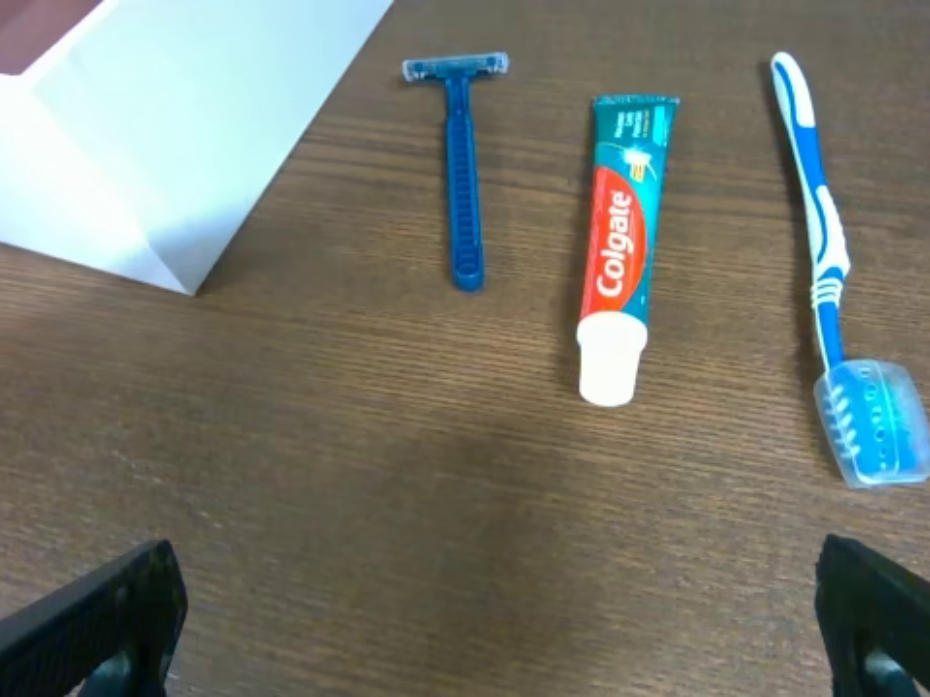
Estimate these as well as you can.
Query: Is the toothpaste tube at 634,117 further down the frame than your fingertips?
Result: No
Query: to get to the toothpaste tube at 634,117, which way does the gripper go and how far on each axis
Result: Right: 2.3in, up: 2.0in, forward: 7.6in
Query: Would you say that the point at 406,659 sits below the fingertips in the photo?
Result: Yes
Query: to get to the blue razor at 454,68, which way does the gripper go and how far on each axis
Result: Left: 0.6in, up: 2.7in, forward: 9.2in
